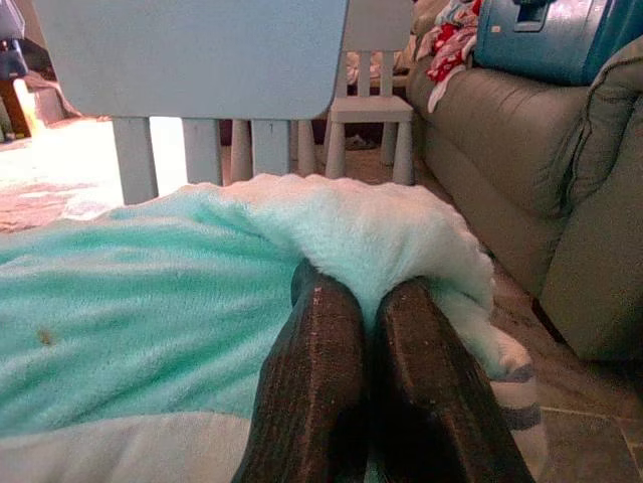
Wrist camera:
(1) The spot at column 137, row 86 and the spot at column 393, row 185: which is further from the camera?
Solution: The spot at column 137, row 86
(2) Need the farther of the spot at column 208, row 194 and the spot at column 301, row 58 from the camera.
Solution: The spot at column 301, row 58
(3) How do the spot at column 609, row 61 and the spot at column 86, row 345 compare, which is closer to the camera?
Solution: The spot at column 86, row 345
(4) From the camera, how far is the spot at column 240, row 205 (cm)?
Solution: Approximately 11.2cm
(5) Roughly how far is the spot at column 240, row 205 from the spot at column 609, row 61 in the actual scene (cm)?
Solution: Approximately 70.6cm
